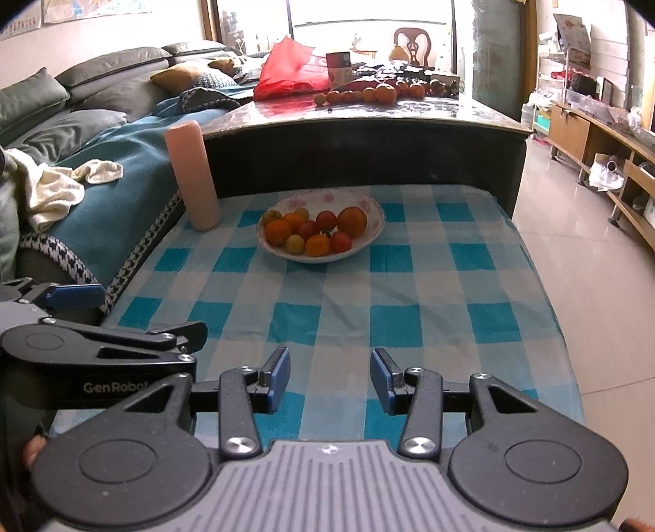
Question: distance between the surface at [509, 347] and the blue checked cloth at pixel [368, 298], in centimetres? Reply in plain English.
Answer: Straight-line distance, the surface at [509, 347] to the blue checked cloth at pixel [368, 298]: 16.8 cm.

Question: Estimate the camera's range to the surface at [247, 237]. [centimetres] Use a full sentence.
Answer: From the lens, the surface at [247, 237] is about 46.5 cm away.

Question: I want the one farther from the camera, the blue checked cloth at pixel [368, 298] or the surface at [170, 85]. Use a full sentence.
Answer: As for the blue checked cloth at pixel [368, 298] and the surface at [170, 85], the farther away is the surface at [170, 85].

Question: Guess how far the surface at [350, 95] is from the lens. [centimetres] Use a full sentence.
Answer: Seen from the camera, the surface at [350, 95] lies at a depth of 55.4 cm.

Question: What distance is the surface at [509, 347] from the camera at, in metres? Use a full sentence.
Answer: In camera coordinates, the surface at [509, 347] has a depth of 0.270 m.

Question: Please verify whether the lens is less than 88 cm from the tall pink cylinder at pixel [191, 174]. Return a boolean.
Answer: True

